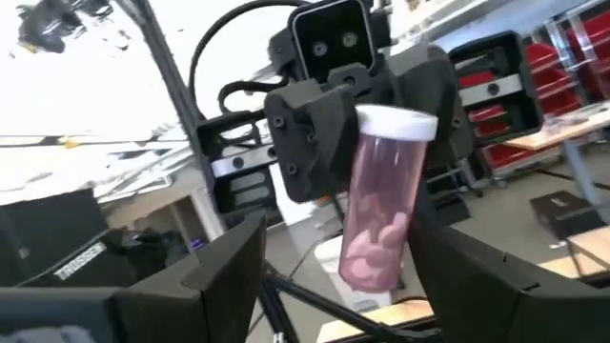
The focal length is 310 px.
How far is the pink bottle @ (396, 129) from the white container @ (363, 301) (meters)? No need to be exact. 2.6 m
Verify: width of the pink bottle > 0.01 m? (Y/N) Y
